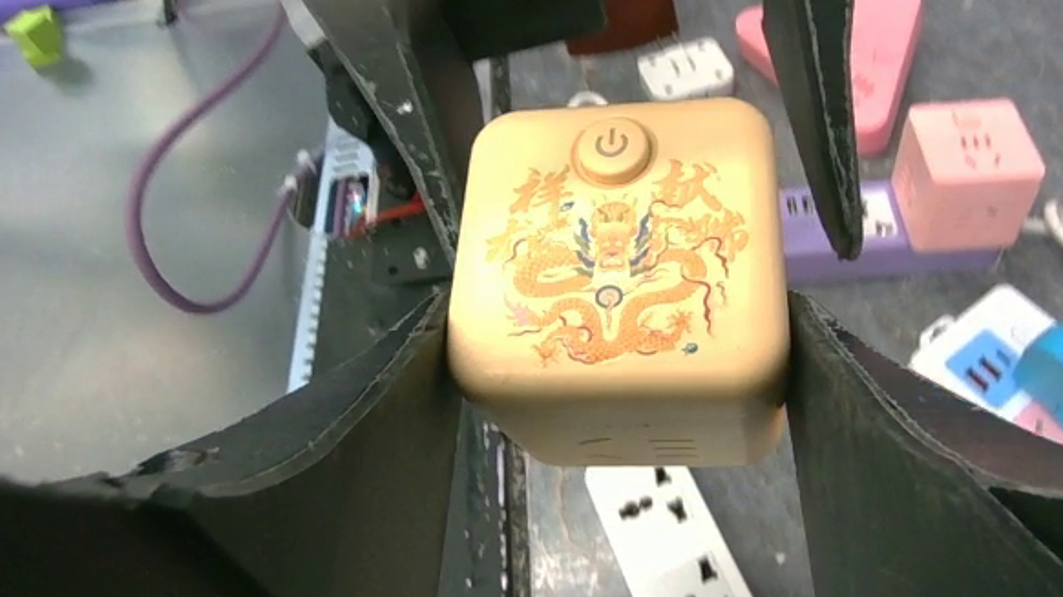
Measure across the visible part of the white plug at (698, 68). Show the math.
True span ≈ 6.8 cm
Edges: (642, 78), (732, 63)
Span in the image = √((732 − 642)² + (78 − 63)²) = 91 px
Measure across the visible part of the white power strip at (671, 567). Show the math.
True span ≈ 4.8 cm
Edges: (629, 588), (724, 541)
Span in the image = √((724 − 629)² + (588 − 541)²) = 106 px
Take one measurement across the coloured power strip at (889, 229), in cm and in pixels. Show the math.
True span ≈ 5.7 cm
Edges: (885, 182), (893, 274)
Span in the image = √((893 − 885)² + (274 − 182)²) = 92 px
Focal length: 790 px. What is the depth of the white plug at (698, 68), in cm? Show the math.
Depth = focal length × true span / span in the image = 790 × 6.8 / 91 = 59.0 cm
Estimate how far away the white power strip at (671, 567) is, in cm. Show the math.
Depth = focal length × true span / span in the image = 790 × 4.8 / 106 = 35.8 cm
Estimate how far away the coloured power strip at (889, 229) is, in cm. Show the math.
Depth = focal length × true span / span in the image = 790 × 5.7 / 92 = 48.9 cm
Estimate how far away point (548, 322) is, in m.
0.126
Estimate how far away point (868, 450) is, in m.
0.087
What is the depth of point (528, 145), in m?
0.143
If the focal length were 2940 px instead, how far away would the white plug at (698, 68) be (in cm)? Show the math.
Depth = focal length × true span / span in the image = 2940 × 6.8 / 91 = 219.7 cm
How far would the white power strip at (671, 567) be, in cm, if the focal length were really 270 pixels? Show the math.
Depth = focal length × true span / span in the image = 270 × 4.8 / 106 = 12.2 cm
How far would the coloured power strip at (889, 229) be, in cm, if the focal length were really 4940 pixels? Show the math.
Depth = focal length × true span / span in the image = 4940 × 5.7 / 92 = 306.1 cm
